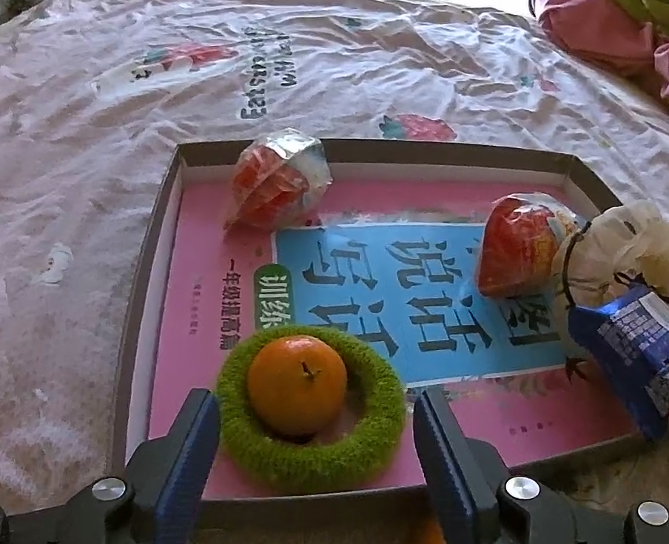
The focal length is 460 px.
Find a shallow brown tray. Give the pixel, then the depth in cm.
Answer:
[147,292], 20.1 cm

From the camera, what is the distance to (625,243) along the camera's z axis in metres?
0.196

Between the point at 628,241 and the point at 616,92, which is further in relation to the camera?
the point at 616,92

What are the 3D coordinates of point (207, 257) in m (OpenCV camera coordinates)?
(-0.070, -0.008, 0.247)

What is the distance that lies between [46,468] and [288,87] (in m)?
0.380

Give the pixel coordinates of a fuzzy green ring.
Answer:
(371, 444)

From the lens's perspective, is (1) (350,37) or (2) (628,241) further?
(1) (350,37)

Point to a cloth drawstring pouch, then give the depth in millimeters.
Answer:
(638,248), 198 millimeters

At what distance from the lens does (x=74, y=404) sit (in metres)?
0.172

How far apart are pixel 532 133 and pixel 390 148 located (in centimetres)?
21.2

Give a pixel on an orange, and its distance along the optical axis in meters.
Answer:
(297, 382), 0.161 meters

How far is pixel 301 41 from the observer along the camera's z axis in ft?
1.688

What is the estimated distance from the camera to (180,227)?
0.261m

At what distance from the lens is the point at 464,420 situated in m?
0.185

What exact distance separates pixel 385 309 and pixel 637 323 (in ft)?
0.407

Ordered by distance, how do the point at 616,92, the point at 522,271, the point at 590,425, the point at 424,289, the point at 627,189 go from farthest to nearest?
the point at 616,92, the point at 627,189, the point at 424,289, the point at 522,271, the point at 590,425

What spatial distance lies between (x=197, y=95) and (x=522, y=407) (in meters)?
0.363

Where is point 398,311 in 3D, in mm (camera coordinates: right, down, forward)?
(32, 20, 229)

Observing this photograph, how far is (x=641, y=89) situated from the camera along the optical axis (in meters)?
0.692

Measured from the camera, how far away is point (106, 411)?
17.4 centimetres

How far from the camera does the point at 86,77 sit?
39.6 cm
